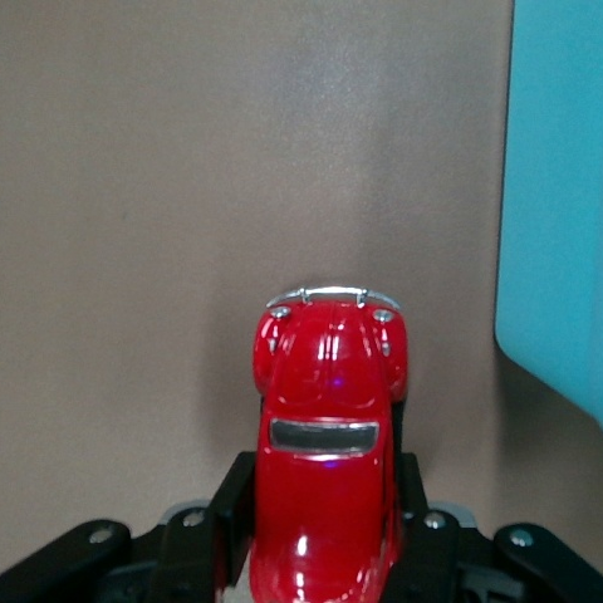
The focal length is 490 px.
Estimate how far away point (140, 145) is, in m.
0.17
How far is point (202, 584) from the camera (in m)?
0.09
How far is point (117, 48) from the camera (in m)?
0.17
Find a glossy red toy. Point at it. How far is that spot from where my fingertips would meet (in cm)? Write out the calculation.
Where the fingertips would meet: pixel (329, 480), depth ≈ 16.4 cm
Glossy red toy: pixel (331, 346), depth ≈ 13.8 cm
Forward = object depth − fingertip depth = 13.8 − 16.4 = -2.6 cm
Right of the fingertips ≈ 0.2 cm
Down from the fingertips ≈ -4.8 cm
Straight-line distance = √(forward² + right² + down²) = √((-2.6)² + 0.2² + (-4.8)²) = 5.5 cm
